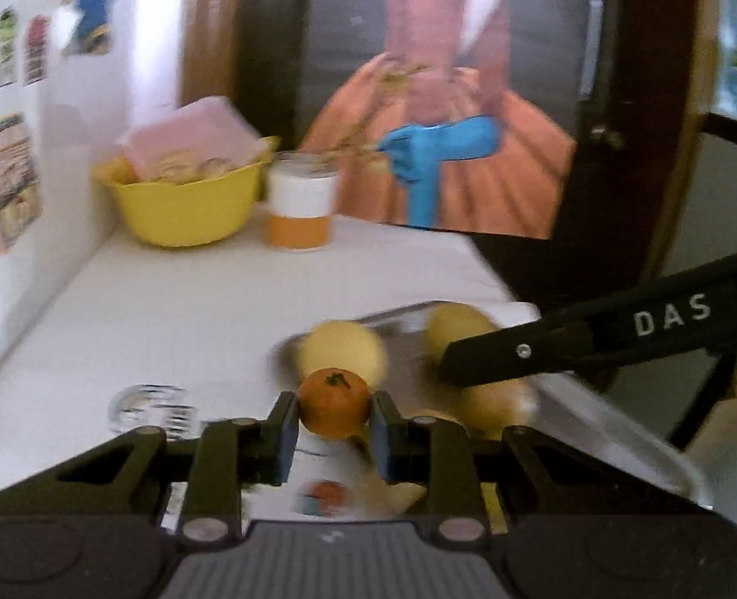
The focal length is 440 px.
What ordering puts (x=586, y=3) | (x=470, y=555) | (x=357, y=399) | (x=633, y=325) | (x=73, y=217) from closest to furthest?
(x=470, y=555), (x=633, y=325), (x=357, y=399), (x=73, y=217), (x=586, y=3)

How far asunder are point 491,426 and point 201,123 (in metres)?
0.445

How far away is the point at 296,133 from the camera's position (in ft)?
2.540

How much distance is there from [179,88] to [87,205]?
0.221 m

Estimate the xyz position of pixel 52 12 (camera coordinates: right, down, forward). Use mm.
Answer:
(-276, -260, 248)

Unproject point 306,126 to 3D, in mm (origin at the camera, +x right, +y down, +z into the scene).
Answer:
(-113, -324, 769)

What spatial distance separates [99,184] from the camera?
432 millimetres

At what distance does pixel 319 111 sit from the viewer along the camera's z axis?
0.758 metres

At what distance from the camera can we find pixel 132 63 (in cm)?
46.7

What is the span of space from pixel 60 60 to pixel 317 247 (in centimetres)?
35.9

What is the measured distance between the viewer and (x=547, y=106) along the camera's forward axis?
2.642ft

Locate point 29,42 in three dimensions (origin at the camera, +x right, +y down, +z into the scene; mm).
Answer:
(-274, -215, 230)

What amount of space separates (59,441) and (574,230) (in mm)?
1053

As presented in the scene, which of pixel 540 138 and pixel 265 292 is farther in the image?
pixel 540 138

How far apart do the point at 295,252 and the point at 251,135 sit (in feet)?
0.516

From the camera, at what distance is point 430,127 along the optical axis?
2.629 ft

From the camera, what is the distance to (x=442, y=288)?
1.556 ft

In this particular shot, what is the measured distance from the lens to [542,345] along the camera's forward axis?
10.4cm

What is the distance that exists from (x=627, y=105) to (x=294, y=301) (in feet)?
2.871

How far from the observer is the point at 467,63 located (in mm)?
745

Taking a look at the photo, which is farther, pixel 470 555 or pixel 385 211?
pixel 385 211

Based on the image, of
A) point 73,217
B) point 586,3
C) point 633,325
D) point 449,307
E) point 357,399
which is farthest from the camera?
point 586,3
